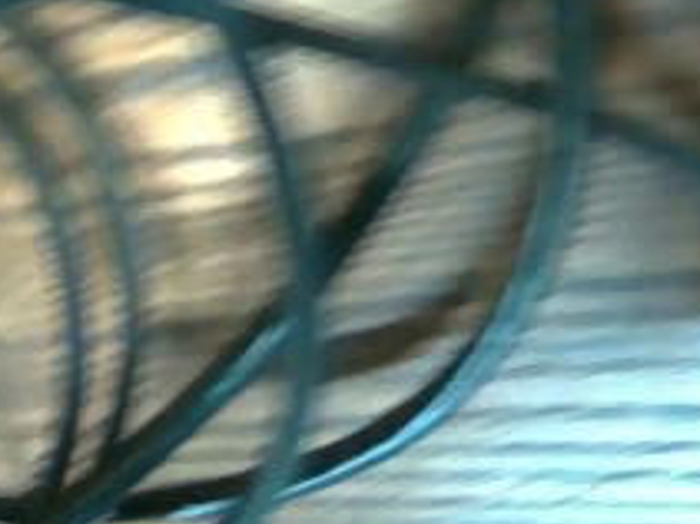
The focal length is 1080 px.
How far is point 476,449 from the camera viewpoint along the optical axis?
141 mm

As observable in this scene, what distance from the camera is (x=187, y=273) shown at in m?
0.146

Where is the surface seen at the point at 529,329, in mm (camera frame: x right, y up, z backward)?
(21, -8, -134)

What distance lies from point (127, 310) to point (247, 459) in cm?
2.7

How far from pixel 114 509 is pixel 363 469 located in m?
0.043

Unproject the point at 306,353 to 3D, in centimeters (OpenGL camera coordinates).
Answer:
(-0.6, -1.2, -14.4)

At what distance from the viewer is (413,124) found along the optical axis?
13.0cm

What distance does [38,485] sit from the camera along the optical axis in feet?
0.545

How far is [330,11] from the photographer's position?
129 millimetres

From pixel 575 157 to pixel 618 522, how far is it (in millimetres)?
47

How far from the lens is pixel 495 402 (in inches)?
5.43

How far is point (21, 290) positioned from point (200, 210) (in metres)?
0.033

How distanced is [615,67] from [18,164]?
80 mm

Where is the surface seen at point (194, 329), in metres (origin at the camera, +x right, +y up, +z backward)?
(-0.022, -0.009, -0.148)

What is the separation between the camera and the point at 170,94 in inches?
5.44

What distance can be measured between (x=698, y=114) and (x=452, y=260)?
0.032 m

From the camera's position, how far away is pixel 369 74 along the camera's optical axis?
13.0 cm

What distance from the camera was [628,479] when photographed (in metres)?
0.136
